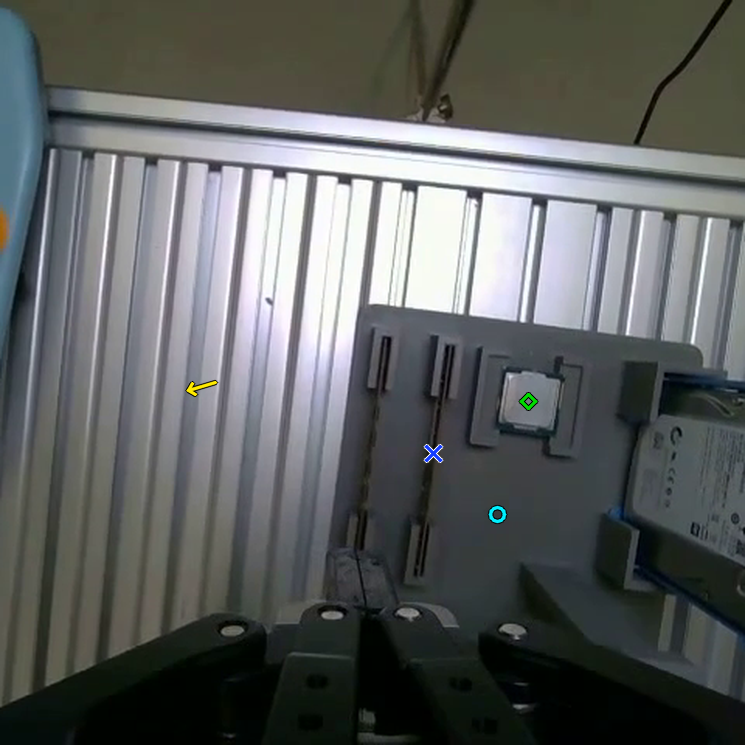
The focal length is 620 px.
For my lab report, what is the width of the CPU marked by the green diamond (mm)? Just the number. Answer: 33
